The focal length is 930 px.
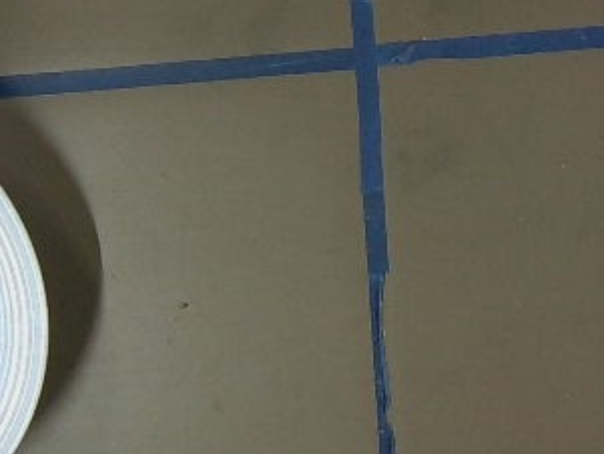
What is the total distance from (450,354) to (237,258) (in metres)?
0.112

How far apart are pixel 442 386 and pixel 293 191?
0.391 ft

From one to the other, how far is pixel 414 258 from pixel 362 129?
0.066 m

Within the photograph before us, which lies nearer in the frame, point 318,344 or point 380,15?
point 380,15

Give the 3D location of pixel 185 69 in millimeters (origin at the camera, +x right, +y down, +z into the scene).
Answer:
(-53, -72, 425)

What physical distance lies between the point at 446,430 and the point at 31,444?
20.3cm

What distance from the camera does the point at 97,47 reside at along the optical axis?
1.391 feet

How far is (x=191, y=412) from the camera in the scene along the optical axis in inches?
18.02

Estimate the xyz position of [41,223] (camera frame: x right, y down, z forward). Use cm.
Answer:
(-12.2, -0.2, 44.1)

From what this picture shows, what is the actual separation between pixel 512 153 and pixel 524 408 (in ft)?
0.411

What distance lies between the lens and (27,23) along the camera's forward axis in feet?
1.386

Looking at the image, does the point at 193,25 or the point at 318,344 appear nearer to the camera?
the point at 193,25

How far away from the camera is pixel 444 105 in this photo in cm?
42.5

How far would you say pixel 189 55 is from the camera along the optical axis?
423 millimetres

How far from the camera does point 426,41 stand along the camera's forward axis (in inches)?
16.51

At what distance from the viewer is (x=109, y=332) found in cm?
45.1

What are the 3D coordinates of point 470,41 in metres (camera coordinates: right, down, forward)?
(0.077, -0.085, 0.419)

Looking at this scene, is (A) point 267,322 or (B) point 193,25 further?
(A) point 267,322

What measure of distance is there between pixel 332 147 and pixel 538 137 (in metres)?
0.096

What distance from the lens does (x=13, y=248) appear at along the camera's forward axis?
0.412m

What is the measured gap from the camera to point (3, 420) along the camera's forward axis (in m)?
0.428
